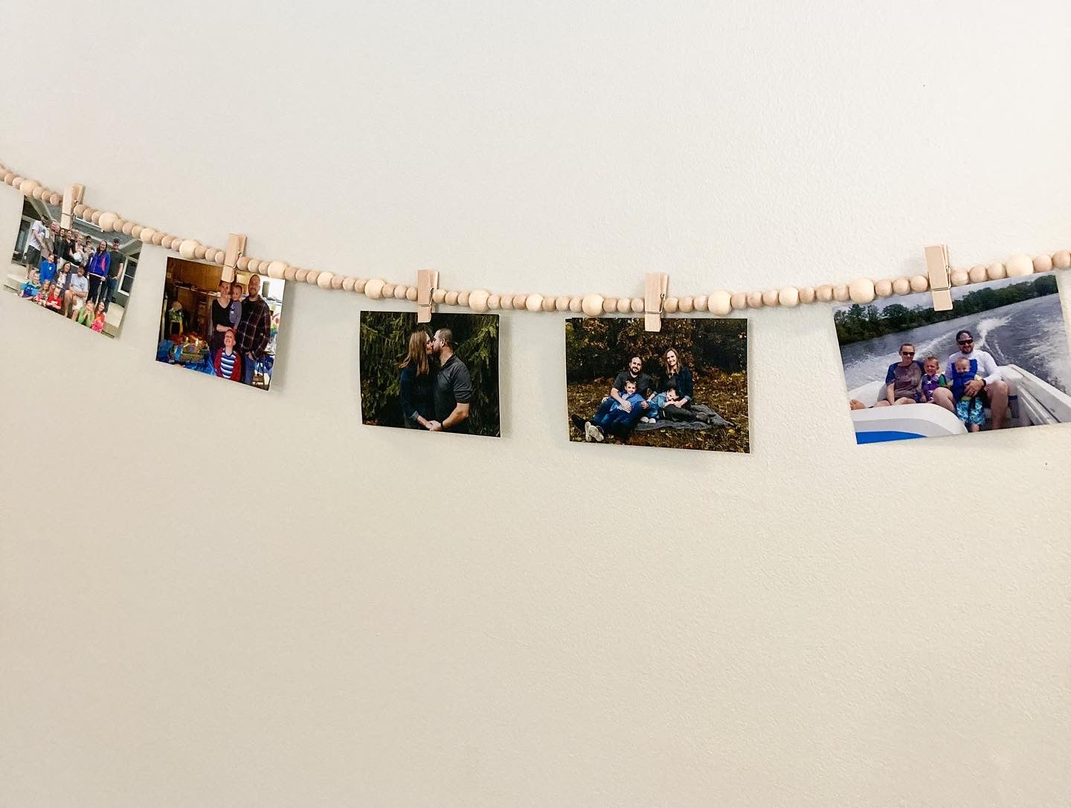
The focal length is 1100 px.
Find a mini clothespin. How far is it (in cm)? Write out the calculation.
Position in the image: (939, 277)
Edges: (936, 245), (942, 311)
Size in pixels = sqrt((942 - 936)^2 + (311 - 245)^2) = 66 px
Real size ≈ 4.8 cm
Depth = focal length * real size / size in pixels = 1100 * 4.8 / 66 = 80.0 cm
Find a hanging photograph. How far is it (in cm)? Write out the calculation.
Position in the image: (657, 382)
Edges: (566, 373), (745, 390)
Size in pixels = sqrt((745 - 566)^2 + (390 - 373)^2) = 180 px
Real size ≈ 14.3 cm
Depth = focal length * real size / size in pixels = 1100 * 14.3 / 180 = 87.4 cm
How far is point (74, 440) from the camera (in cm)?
115.5
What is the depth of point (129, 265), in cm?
109.5
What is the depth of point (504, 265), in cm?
92.9
